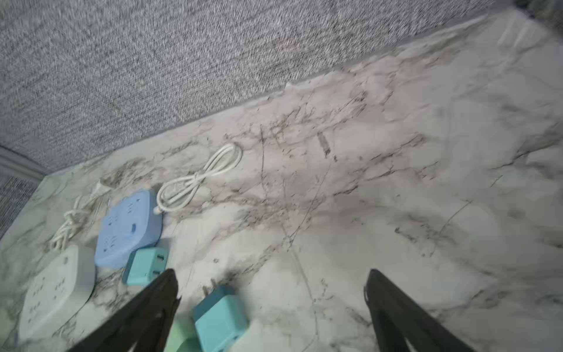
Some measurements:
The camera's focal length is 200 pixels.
Q1. After a vertical cut through the gripper's center, which piece, right or left, should I keep to get rid of the teal plug at (x=145, y=267)?
[A] left [B] right
A1. B

Q2. Which way, left or right, should you tell someone standing behind the camera and facing the same way to turn so the teal plug at (x=145, y=267) is straight ahead?
[A] left [B] right
A2. A

